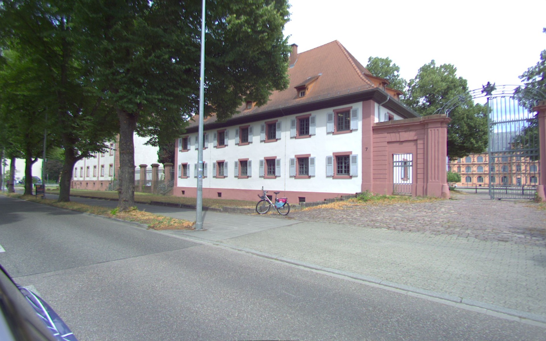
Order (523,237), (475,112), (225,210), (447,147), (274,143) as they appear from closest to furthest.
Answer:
(523,237) < (225,210) < (447,147) < (274,143) < (475,112)

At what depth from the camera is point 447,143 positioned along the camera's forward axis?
15377 millimetres

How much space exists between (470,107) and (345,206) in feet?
82.2

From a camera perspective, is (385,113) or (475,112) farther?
(475,112)

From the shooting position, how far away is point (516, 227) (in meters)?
7.82

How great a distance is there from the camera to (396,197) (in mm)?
16125

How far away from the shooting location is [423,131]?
16024mm

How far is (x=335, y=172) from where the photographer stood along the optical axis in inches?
758

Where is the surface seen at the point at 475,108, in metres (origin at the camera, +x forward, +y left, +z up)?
(28.51, -20.81, 5.91)

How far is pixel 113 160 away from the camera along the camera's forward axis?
4530 centimetres

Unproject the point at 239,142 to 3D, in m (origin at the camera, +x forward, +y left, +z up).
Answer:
(25.75, 2.61, 2.39)

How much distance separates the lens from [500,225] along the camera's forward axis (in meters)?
8.03

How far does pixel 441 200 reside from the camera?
14.3m

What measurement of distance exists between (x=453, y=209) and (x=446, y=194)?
381cm

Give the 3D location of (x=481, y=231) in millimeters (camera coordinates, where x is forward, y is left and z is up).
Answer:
(7502, -5630, -1595)

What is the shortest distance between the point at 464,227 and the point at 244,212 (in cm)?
794

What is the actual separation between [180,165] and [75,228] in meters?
23.7

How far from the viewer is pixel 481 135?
28.0 meters

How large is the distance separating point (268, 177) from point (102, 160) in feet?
125

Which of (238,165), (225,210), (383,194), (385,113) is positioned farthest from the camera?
(238,165)

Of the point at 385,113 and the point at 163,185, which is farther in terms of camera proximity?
the point at 163,185

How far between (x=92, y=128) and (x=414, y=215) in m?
19.5

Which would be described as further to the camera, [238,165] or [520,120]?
[238,165]
